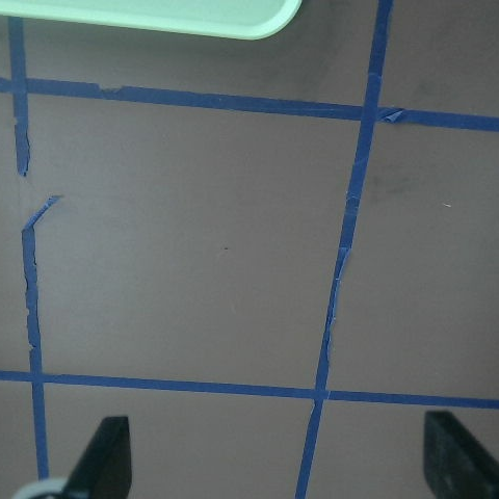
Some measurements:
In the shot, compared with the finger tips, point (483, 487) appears lower.
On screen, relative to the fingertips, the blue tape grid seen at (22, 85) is higher.
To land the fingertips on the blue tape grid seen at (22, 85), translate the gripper 6.4 in to the left, 6.0 in up and 7.3 in forward.
